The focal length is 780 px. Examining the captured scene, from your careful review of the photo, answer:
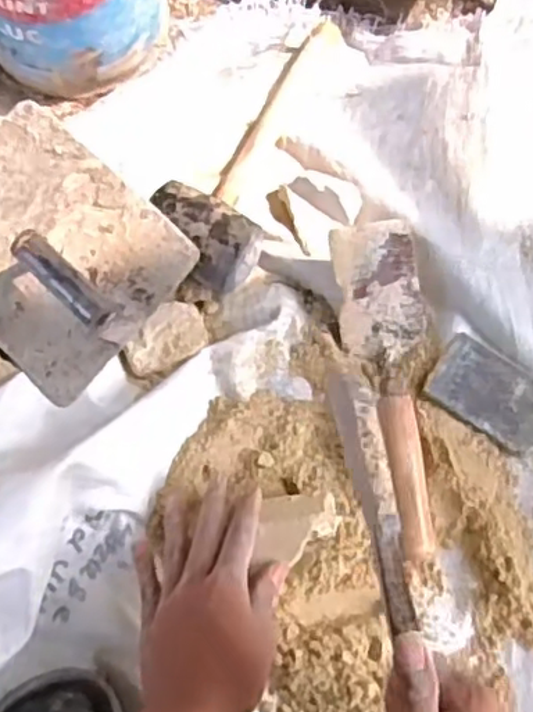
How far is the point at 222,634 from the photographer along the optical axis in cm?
50.2

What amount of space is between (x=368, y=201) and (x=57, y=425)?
1.063 feet

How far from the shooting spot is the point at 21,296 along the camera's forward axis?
630mm

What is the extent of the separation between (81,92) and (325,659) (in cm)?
54.6

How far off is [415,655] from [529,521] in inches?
9.47

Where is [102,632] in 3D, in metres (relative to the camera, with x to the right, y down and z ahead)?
(-0.123, 0.205, 0.594)

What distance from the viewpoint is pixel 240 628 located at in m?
0.51

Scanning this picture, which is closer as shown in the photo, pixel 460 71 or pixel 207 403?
pixel 207 403

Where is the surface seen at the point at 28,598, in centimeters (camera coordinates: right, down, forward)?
(-16.2, 16.5, 54.0)

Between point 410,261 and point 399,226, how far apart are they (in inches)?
1.23

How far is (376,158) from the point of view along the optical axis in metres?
0.72

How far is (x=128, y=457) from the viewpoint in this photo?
59.5 centimetres

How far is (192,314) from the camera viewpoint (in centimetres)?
66.7

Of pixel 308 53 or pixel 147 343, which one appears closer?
pixel 147 343

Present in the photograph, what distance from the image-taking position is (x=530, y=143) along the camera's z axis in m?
0.72

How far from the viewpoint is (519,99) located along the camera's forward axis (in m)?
0.73

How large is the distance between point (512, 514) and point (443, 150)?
32.7 centimetres

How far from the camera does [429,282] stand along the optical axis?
680mm

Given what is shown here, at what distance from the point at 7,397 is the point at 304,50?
0.43m

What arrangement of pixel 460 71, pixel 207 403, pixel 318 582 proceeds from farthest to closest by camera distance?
pixel 460 71 → pixel 207 403 → pixel 318 582

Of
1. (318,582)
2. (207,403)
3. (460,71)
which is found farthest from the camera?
(460,71)

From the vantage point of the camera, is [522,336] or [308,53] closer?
[522,336]

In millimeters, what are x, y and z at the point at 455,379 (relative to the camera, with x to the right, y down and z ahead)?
(155, 19, 646)
